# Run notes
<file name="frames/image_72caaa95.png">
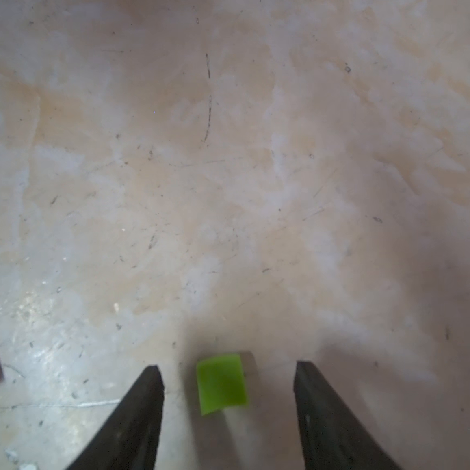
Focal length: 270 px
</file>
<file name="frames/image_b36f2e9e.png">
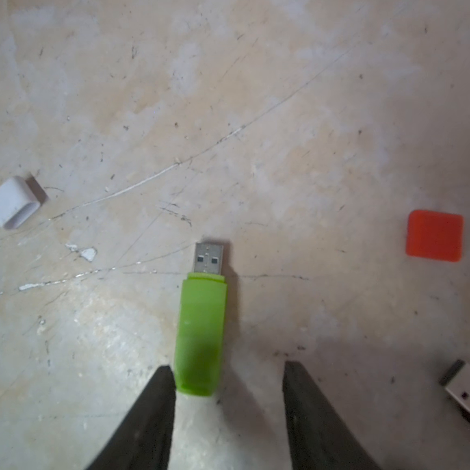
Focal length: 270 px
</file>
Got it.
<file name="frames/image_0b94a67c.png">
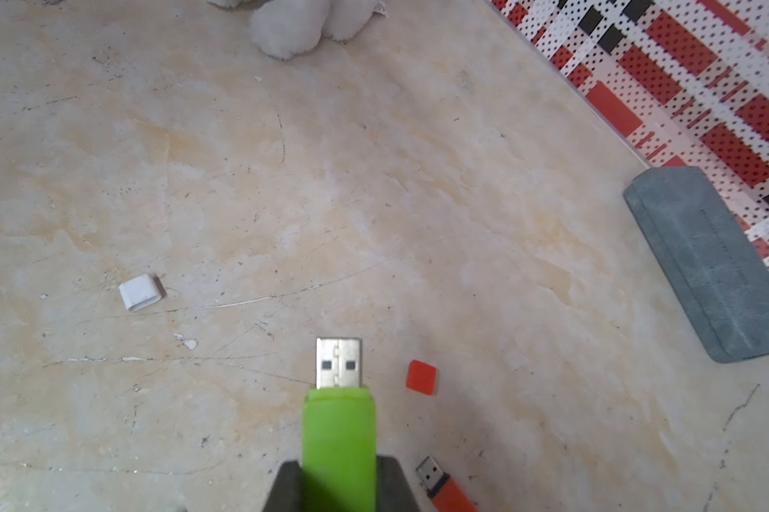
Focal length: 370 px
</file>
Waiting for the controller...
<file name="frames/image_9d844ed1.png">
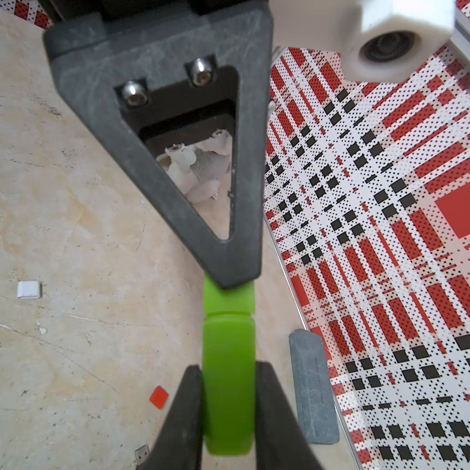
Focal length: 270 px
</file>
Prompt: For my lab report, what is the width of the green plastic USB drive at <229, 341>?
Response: That'd be about 17 mm.

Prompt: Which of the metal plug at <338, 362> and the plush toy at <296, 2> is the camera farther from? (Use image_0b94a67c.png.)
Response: I'd go with the plush toy.

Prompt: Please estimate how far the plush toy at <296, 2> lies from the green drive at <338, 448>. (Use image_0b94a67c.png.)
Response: Best guess: 330 mm.

